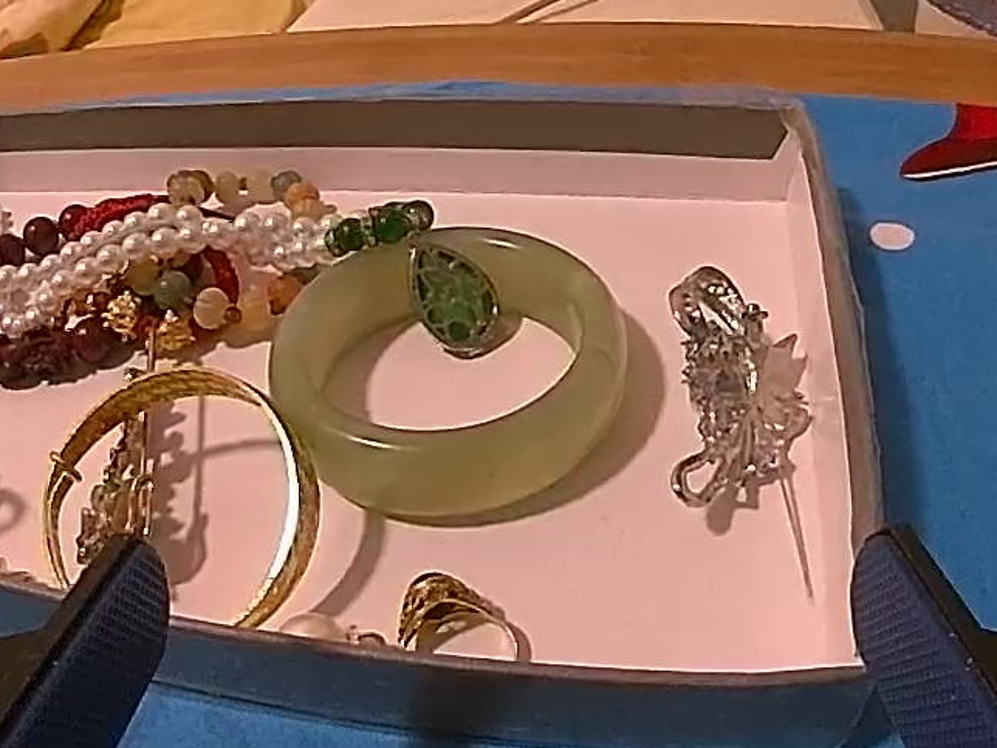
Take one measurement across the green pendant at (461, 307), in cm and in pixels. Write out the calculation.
Physical size: about 3.0 cm
Endpoints: (410, 253), (497, 345)
Size in pixels = sqrt((497 - 410)^2 + (345 - 253)^2) = 127 px
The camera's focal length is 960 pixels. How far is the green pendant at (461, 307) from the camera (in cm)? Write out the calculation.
Depth = focal length * physical size / size in pixels = 960 * 3.0 / 127 = 22.7 cm
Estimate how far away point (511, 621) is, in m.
0.170
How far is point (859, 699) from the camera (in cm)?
12.7
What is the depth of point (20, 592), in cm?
14.5
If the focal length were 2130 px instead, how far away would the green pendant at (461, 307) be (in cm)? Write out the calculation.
Depth = focal length * physical size / size in pixels = 2130 * 3.0 / 127 = 50.3 cm
